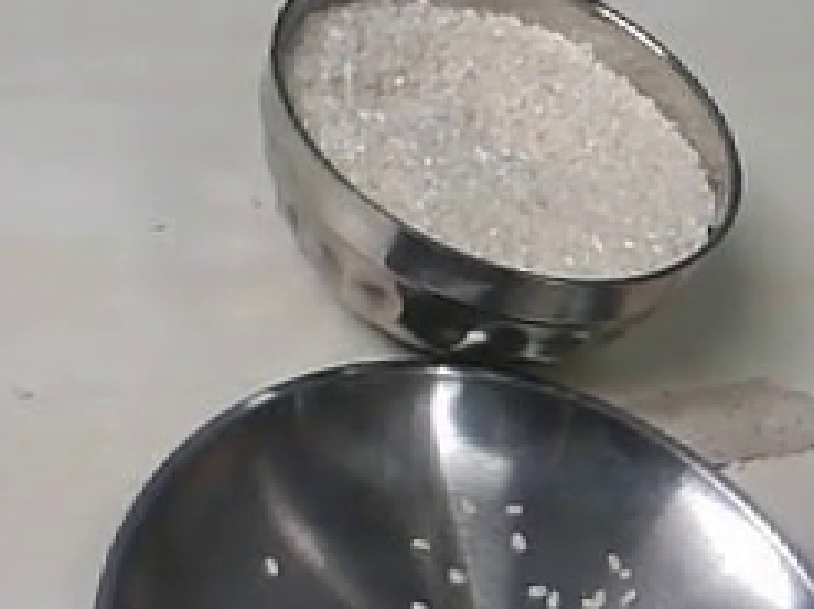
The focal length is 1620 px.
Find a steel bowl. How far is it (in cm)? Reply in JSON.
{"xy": [435, 296], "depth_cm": 42.5}
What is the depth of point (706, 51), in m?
0.637
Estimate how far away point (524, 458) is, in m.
0.452
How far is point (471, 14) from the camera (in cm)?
50.2
